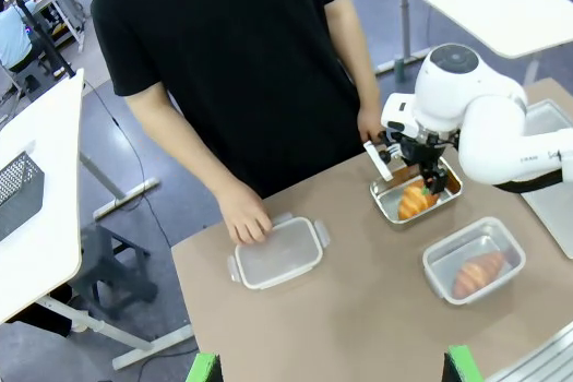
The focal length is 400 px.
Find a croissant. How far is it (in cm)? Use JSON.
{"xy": [480, 271], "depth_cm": 74.1}
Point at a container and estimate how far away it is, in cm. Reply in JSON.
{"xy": [485, 236], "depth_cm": 81.1}
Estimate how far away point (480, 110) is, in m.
0.517
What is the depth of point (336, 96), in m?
0.875
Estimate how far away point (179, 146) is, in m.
0.775
